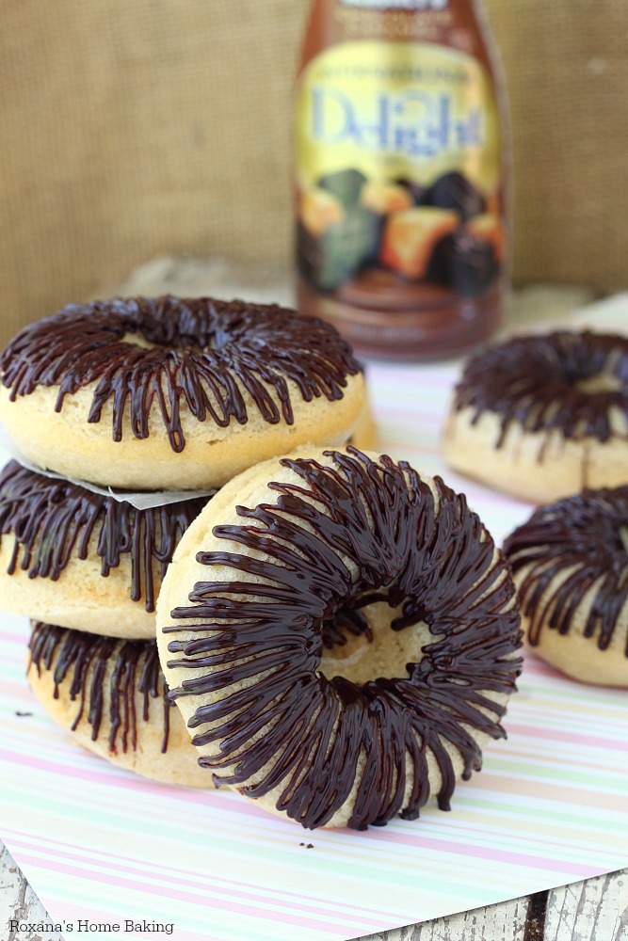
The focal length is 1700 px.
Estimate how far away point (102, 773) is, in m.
0.40
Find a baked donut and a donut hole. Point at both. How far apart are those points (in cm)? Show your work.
Baked donut: pixel (321, 598), depth ~ 36.5 cm
Donut hole: pixel (376, 647), depth ~ 39.2 cm
Offset in the image plane ~ 1.9 cm
Depth offset = 39.2 - 36.5 = 2.7 cm
Straight-line distance = sqrt(offset in the image plane**2 + depth offset**2) = sqrt(1.9**2 + 2.7**2) = 3.3 cm
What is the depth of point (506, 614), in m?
0.39
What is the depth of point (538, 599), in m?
0.44
